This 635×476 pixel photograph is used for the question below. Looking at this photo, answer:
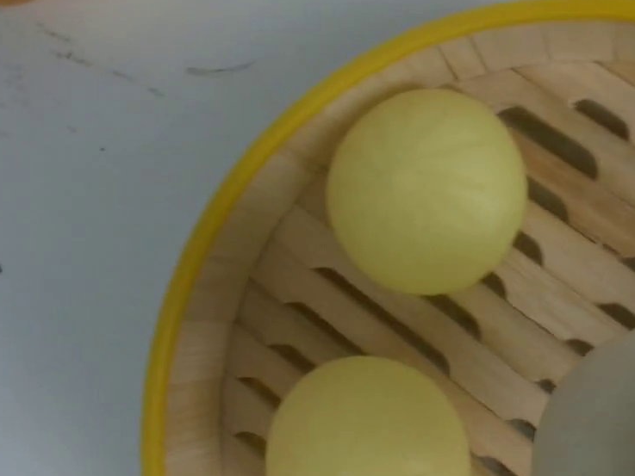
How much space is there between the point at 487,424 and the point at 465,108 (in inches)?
3.49

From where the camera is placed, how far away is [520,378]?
0.703ft

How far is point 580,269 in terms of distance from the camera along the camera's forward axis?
0.700 feet

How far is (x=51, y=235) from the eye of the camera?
1.031 ft

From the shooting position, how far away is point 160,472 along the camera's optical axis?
21.2 centimetres

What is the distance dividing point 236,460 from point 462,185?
108 mm

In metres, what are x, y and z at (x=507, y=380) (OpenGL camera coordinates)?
(0.054, -0.040, -0.216)

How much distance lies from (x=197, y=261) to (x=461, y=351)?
78mm

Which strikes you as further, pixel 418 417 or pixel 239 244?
pixel 239 244

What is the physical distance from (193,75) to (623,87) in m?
0.159

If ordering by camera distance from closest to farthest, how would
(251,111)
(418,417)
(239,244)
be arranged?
(418,417) < (239,244) < (251,111)

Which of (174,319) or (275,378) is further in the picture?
(275,378)

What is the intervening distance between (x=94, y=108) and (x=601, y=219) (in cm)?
19.9

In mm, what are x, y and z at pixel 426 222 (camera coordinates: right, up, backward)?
(28, 4, -200)

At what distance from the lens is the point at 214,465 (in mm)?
231

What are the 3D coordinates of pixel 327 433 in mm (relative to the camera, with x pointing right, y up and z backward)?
(3, -51, -202)

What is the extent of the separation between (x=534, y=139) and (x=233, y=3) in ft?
0.444

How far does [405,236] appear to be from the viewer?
0.666ft

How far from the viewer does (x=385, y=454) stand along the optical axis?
195 millimetres

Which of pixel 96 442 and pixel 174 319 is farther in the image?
pixel 96 442

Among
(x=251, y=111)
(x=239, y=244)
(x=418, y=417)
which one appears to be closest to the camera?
(x=418, y=417)

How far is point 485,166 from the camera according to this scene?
0.199m

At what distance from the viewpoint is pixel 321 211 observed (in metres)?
0.241
